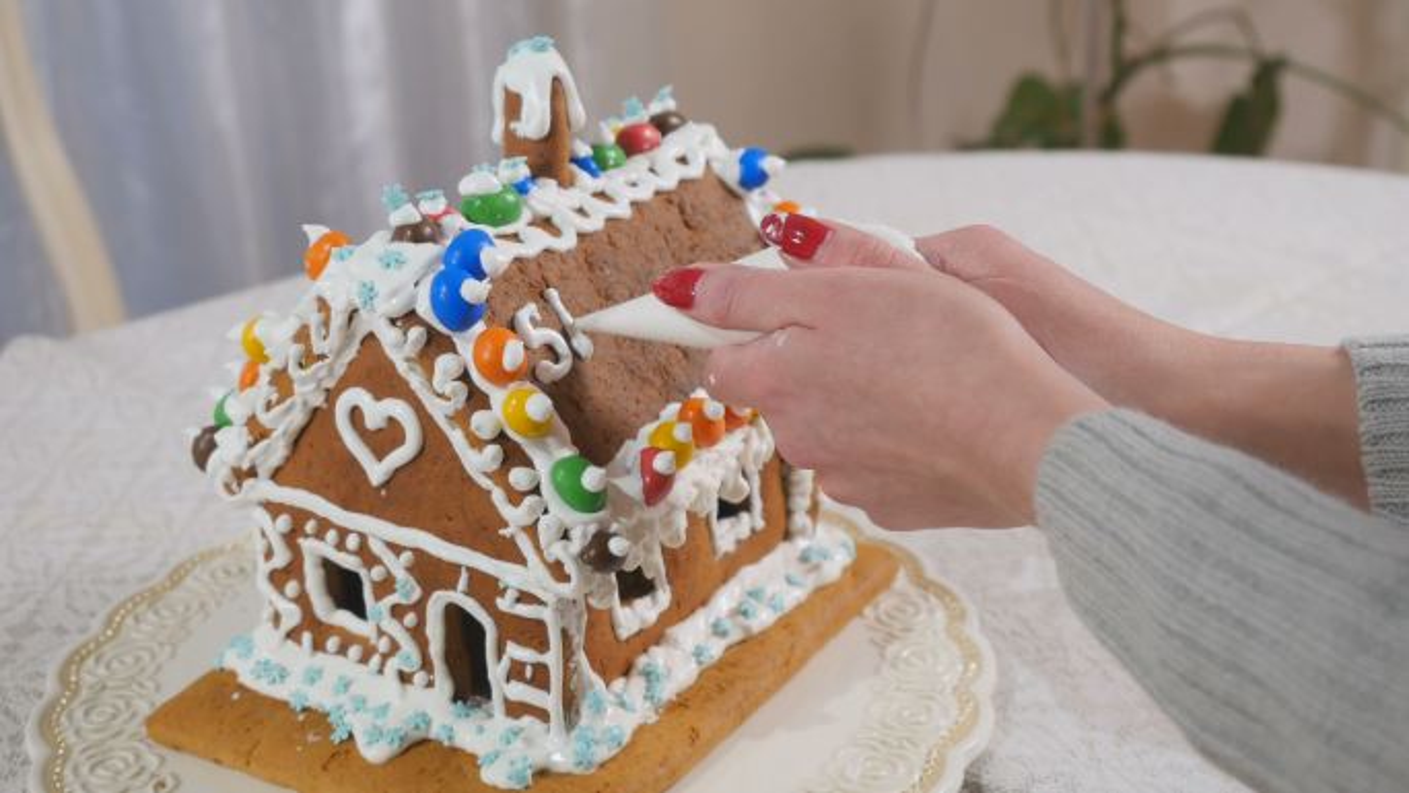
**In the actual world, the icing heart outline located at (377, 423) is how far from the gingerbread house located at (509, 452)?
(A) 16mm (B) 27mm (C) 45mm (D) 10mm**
(C) 45mm

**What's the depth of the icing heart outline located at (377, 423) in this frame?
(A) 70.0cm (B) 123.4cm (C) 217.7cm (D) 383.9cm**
(A) 70.0cm

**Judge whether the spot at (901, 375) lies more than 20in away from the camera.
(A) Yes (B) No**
(A) Yes

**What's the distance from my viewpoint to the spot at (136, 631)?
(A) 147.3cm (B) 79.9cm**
(B) 79.9cm

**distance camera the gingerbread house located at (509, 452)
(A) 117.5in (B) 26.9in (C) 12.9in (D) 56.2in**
(B) 26.9in

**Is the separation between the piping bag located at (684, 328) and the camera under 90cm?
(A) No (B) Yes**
(B) Yes

